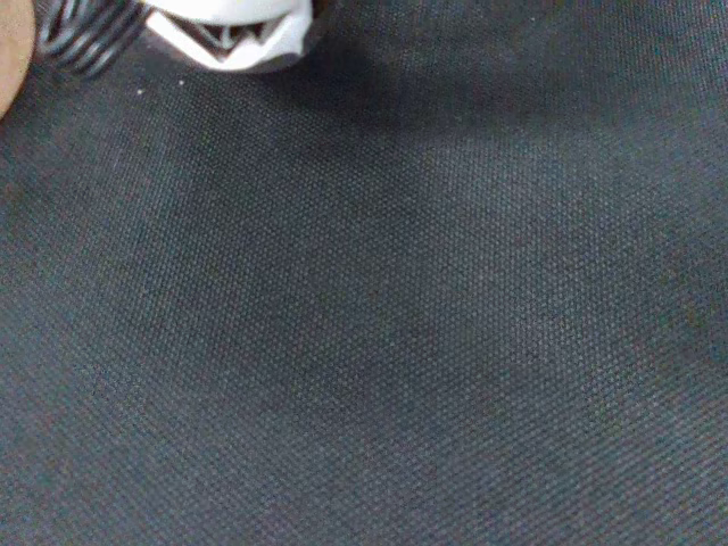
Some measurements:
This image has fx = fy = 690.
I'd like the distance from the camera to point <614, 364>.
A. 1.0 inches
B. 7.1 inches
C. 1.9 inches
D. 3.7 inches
D
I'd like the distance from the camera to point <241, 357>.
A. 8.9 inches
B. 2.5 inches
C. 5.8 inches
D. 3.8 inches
D
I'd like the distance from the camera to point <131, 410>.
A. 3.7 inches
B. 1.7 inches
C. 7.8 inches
A
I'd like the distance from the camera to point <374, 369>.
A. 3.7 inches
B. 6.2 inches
A
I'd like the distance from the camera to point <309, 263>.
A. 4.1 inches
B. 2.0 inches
A
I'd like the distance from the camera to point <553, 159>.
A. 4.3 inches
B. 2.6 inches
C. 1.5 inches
A
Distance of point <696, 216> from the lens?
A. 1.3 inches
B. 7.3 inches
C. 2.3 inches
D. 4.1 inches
D
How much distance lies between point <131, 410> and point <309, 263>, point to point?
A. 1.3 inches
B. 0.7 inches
A
